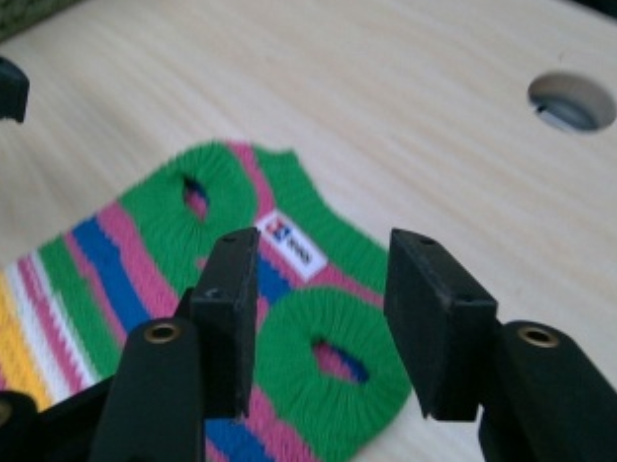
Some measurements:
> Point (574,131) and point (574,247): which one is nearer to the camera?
point (574,247)
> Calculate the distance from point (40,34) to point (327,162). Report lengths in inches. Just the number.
9.2
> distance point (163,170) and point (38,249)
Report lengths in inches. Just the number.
2.9
